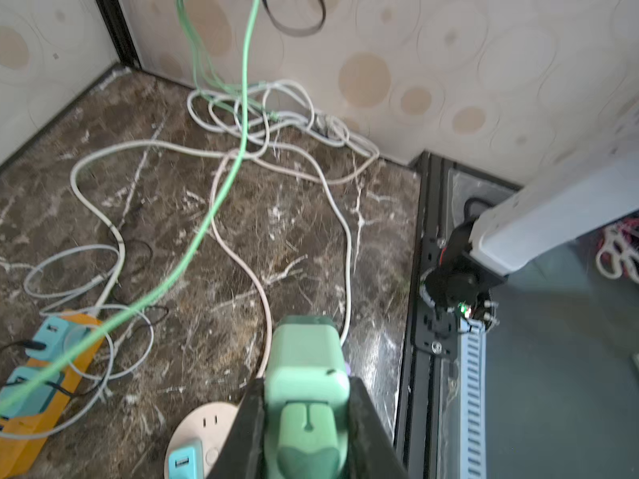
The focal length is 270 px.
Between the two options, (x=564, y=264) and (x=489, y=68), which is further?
(x=564, y=264)

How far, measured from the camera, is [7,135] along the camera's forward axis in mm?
437

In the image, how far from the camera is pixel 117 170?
455 mm

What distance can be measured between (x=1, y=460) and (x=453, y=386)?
1.792ft

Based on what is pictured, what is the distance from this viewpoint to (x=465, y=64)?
0.485 meters

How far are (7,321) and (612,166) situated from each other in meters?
0.659

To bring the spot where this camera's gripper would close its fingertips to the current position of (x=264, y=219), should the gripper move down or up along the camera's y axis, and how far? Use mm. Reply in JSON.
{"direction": "up", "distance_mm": 84}

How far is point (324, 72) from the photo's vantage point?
1.805 feet

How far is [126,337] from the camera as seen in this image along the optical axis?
0.349 metres

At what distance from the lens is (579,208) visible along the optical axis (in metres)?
0.245

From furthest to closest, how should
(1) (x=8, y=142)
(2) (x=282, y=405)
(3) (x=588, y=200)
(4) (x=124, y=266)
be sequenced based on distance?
(1) (x=8, y=142) → (4) (x=124, y=266) → (3) (x=588, y=200) → (2) (x=282, y=405)

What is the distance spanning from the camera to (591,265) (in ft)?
1.870

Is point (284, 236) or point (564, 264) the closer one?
point (284, 236)

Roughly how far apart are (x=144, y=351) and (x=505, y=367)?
538mm

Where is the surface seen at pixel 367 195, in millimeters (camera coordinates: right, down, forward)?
(94, -82, 543)

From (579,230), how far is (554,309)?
0.335 m

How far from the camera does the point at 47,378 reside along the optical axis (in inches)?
10.41

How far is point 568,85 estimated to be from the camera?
47.5cm

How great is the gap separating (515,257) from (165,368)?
0.444m

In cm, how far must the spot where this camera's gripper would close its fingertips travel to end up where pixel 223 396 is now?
31.1

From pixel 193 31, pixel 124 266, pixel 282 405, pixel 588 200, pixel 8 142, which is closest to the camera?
pixel 282 405

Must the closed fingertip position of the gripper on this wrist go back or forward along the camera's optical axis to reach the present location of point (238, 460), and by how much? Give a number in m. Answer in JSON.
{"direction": "back", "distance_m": 0.037}

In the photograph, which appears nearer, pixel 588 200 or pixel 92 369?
pixel 588 200

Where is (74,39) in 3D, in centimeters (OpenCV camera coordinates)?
(-48.4, -36.9, 49.9)

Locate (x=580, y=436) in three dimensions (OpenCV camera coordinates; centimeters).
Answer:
(38.4, 27.2, 41.9)

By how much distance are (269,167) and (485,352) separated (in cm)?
47.8

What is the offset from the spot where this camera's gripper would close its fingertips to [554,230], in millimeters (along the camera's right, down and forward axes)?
(229, -59, 174)
